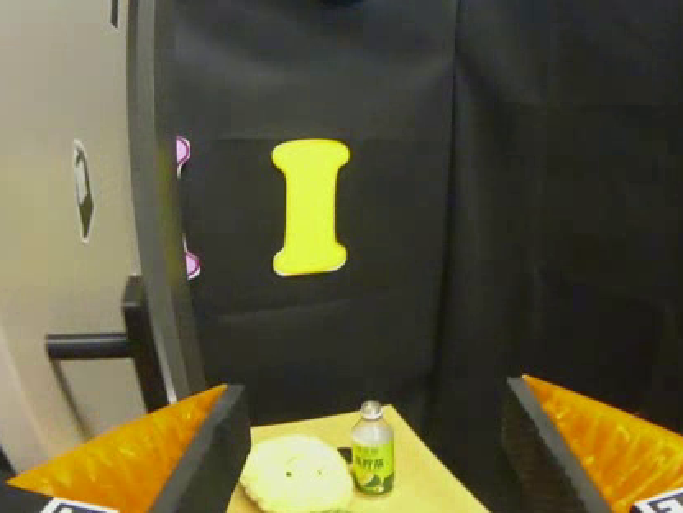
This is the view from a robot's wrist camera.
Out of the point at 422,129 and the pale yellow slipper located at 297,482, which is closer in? The pale yellow slipper located at 297,482
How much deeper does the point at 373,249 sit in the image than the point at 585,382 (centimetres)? 25.6 cm
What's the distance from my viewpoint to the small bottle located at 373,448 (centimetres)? 77.0 cm
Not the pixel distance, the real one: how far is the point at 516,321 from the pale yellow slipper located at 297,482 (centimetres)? 62.3 cm
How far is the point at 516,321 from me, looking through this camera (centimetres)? 112.1 cm
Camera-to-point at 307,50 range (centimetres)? 101.9 cm
